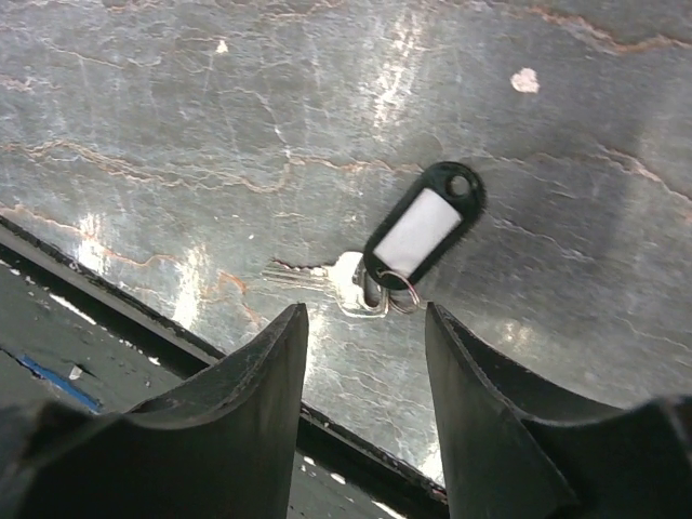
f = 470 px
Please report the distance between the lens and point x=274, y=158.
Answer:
Roughly 6.5 in.
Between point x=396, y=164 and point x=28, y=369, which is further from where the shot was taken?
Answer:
Point x=28, y=369.
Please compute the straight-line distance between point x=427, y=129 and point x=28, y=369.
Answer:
Roughly 10.8 in.
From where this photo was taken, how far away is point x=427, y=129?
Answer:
Roughly 5.4 in.
